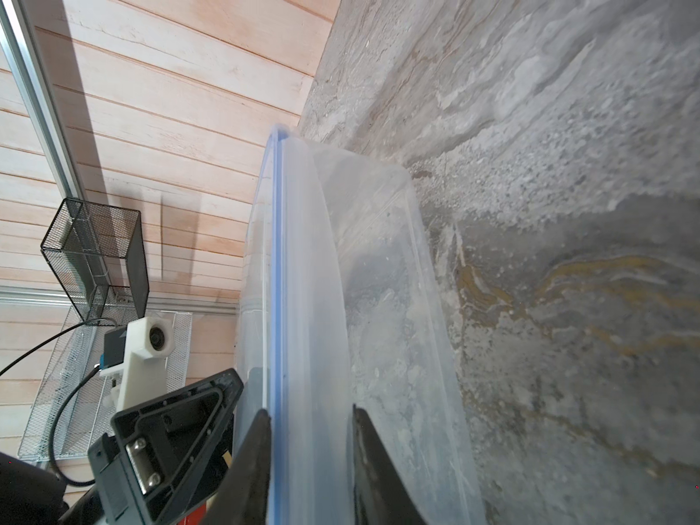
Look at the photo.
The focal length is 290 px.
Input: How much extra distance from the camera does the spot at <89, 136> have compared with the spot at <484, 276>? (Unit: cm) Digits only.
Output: 32.4
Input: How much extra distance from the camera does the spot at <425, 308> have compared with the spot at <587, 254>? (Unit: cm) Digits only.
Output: 6.5
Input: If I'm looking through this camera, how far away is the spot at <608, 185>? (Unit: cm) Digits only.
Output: 11.0
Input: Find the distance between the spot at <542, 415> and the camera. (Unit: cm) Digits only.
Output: 12.0
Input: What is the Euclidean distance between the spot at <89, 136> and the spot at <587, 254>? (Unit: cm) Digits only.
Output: 69.0
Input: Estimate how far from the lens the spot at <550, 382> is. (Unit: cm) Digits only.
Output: 11.9
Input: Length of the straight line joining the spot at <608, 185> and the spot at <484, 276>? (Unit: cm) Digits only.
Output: 5.3
